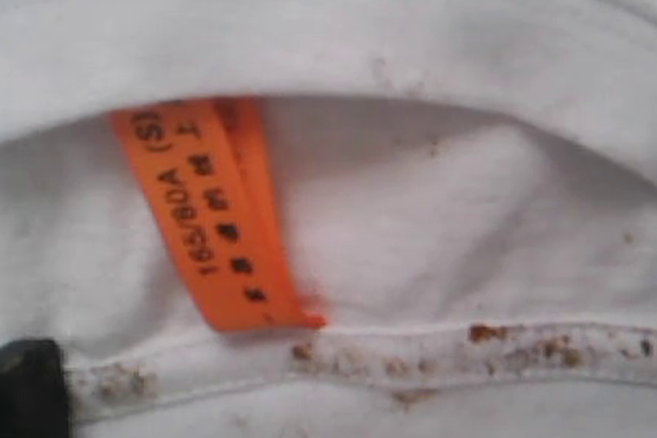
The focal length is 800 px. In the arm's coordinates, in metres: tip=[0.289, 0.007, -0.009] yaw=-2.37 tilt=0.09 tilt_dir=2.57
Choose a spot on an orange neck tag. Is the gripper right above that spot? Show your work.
Orange neck tag: pixel (224, 219)
Going straight down, the gripper lands at: (387, 397)
Offset right in the image ≈ -0.022 m
Offset up in the image ≈ 0.032 m
Image right, in the arm's axes = (cos(yaw), sin(yaw)) = (cos(-2.37), sin(-2.37)) = (-0.717, -0.697)
Image up, in the arm's axes = (-sin(yaw), cos(yaw)) = (0.697, -0.717)
Move = offset right × image right + offset up × image up = -0.022 × (-0.717, -0.697) + 0.032 × (0.697, -0.717) = (0.038, -0.008) m
Target = tip + move = (0.289, 0.007) + (0.038, -0.008) = (0.327, -0.001) m
Distance to move = √(0.038² + (-0.008)²) = 0.039 m
Lined up (within 0.02 m)? 0.039 ≥ 0.02, so no
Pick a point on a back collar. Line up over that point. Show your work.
Back collar: pixel (396, 391)
Going straight down, the gripper lands at: (387, 397)
Offset right in the image ≈ 0.001 m
Offset up in the image ≈ 0.004 m
Image right, in the arm's axes = (cos(yaw), sin(yaw)) = (cos(-2.37), sin(-2.37)) = (-0.717, -0.697)
Image up, in the arm's axes = (-sin(yaw), cos(yaw)) = (0.697, -0.717)
Move = offset right × image right + offset up × image up = 0.001 × (-0.717, -0.697) + 0.004 × (0.697, -0.717) = (0.002, -0.004) m
Target = tip + move = (0.289, 0.007) + (0.002, -0.004) = (0.291, 0.003) m
Distance to move = √(0.002² + (-0.004)²) = 0.004 m
Already lined up (within 0.02 m)? 0.004 < 0.02, so yes
